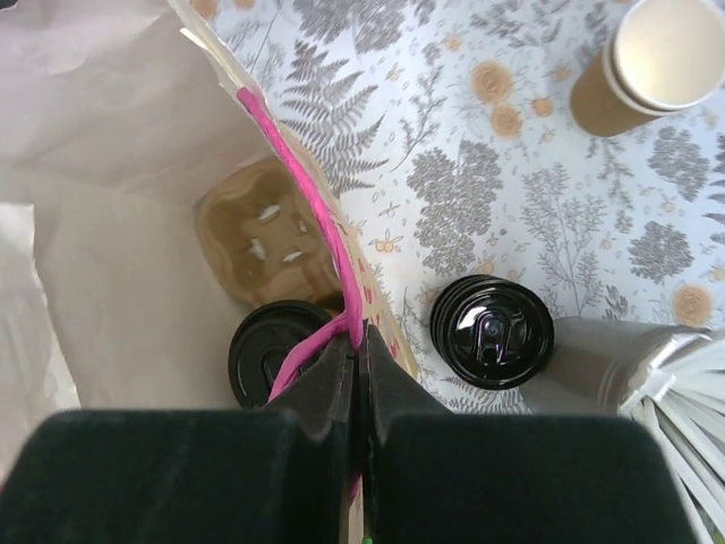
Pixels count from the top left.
<question>Is the surface at [145, 347] less than 0.1 m from the camera?</question>
<answer>No</answer>
<question>Please tell me the depth of the surface at [591, 252] as seen from the camera. Measure in metres. Leave out the unit.</question>
<answer>0.422</answer>
<question>Need depth of the surface at [224, 323] from the camera. Measure in metres. Leave out the unit.</question>
<answer>0.306</answer>
